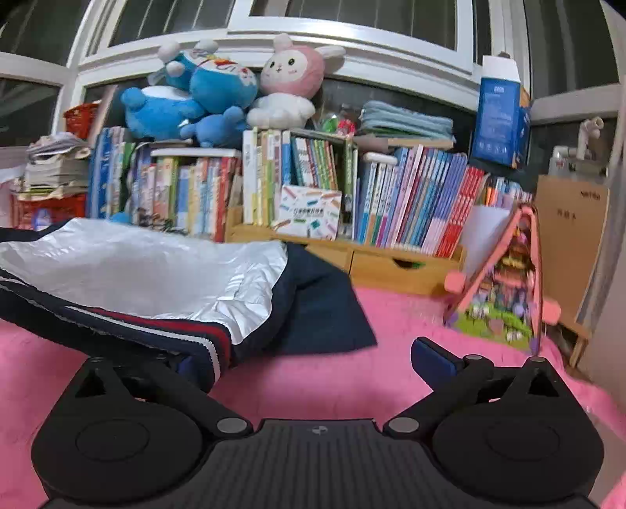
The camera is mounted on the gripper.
1. What distance separates the pink toy house at (504, 286) from the camera (centimeters)?
Around 39.9 centimeters
2. i need the depth for the surface at (460, 37)
(in centimeters)
Around 53.7 centimeters
3. For this image, determine the depth of the surface at (110, 386). (in centimeters)
Around 6.0 centimeters
4. What is the direct line distance between the pink toy house at (504, 286) and the surface at (325, 364) (centimeters)?
Around 30.6 centimeters
5. From this vantage point, how far off is the surface at (325, 364) (centimeters)?
Around 31.7 centimeters
6. Judging from the image, how far is the surface at (529, 227) from the surface at (520, 246) (centimeters)?
Around 3.3 centimeters
